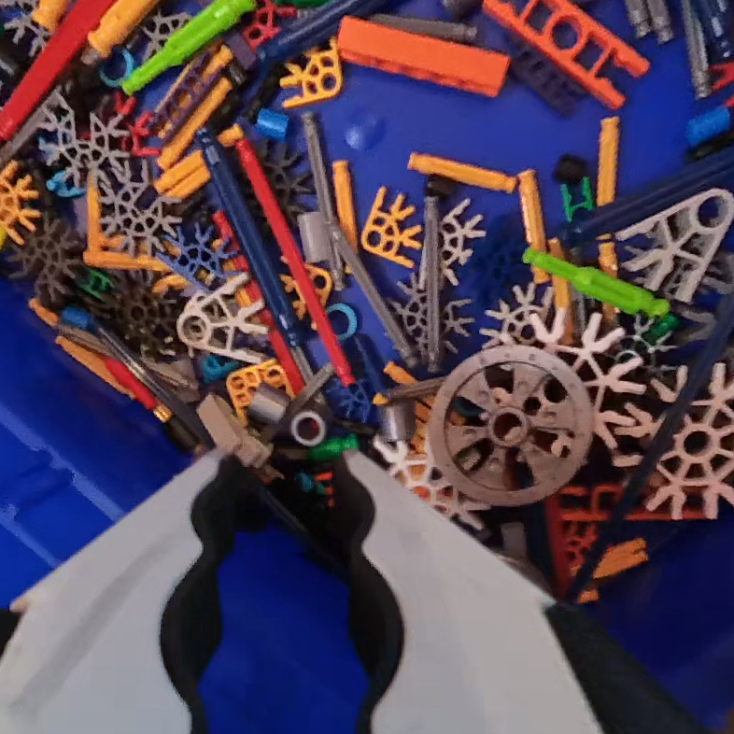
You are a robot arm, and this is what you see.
What distance separates the spot at pixel (405, 270) from the camera, in centimeters?
around 20.2 centimeters
The spot at pixel (87, 490) or the spot at pixel (74, 60), farther from camera?
the spot at pixel (74, 60)
How far into the scene is the spot at pixel (656, 183), counting from the camera, in centimeters?
around 19.0 centimeters
Which sits closer to the camera, the spot at pixel (569, 198) or the spot at pixel (224, 681), in this frame?
the spot at pixel (224, 681)
Let me know the depth of the spot at pixel (568, 57). Answer in centimeters.
around 18.9 centimeters
